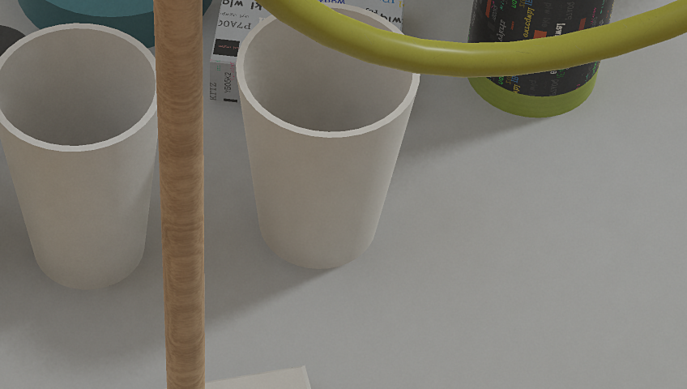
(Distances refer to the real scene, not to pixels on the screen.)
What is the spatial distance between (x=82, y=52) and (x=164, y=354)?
13.1cm

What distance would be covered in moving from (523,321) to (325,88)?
13.2 centimetres

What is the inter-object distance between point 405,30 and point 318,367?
0.20 metres

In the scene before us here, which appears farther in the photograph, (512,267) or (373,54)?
(512,267)

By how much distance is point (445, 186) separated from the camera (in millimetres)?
865

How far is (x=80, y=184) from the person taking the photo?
2.461ft

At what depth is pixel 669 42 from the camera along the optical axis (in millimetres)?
931

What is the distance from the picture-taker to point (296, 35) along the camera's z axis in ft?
2.62

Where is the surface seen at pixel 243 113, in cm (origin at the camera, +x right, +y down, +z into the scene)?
(-4.1, -3.3, 77.7)

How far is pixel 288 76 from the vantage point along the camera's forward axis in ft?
2.67

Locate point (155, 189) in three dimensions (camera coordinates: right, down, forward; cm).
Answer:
(-8.5, -0.2, 85.5)

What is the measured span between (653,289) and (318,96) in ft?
0.56

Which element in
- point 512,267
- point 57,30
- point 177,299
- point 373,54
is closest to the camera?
point 373,54

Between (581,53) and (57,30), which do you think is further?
(57,30)

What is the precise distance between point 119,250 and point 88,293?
0.03m

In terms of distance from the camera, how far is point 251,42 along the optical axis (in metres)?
0.78

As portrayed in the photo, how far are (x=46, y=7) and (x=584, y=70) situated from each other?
0.26 m

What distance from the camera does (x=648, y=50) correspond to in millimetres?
927

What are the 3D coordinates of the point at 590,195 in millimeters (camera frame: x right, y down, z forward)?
(113, 1, 866)

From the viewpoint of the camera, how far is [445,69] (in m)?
0.59

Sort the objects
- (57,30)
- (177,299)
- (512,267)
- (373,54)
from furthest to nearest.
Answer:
1. (512,267)
2. (57,30)
3. (177,299)
4. (373,54)

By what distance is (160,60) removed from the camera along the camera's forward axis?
565 mm
